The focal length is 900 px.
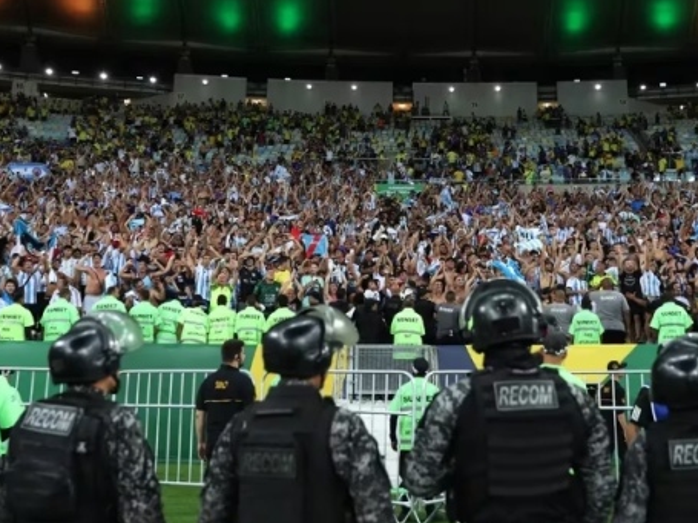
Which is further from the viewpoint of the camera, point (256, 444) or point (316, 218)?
point (316, 218)

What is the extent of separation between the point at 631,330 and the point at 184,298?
7.79 metres

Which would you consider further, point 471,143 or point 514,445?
point 471,143

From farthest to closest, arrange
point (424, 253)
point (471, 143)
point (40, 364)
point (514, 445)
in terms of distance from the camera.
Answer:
1. point (471, 143)
2. point (424, 253)
3. point (40, 364)
4. point (514, 445)

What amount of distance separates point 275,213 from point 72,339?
19.5 m

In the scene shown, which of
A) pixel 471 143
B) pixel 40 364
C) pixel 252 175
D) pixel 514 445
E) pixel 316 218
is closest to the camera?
pixel 514 445

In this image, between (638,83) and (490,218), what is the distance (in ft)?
74.9

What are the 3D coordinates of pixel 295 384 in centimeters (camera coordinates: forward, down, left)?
(390, 52, 22)

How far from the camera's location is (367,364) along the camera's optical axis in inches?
479

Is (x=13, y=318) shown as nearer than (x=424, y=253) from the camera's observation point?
Yes

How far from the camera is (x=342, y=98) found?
41.2 metres

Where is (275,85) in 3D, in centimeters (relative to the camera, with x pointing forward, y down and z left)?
(4139, -803, 331)

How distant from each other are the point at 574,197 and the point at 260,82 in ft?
66.0

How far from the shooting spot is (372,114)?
39875 mm

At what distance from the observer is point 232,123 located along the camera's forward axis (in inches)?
1458

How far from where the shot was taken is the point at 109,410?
4.17 meters

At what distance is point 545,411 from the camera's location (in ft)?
12.3

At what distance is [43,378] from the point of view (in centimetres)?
1157

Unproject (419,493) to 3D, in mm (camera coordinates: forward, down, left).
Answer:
(3729, 953, -293)

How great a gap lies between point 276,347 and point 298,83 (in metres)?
38.5

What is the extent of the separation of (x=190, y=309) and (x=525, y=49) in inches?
1197

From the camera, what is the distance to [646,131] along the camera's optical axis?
36452 millimetres

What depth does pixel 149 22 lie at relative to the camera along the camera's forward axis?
131 ft
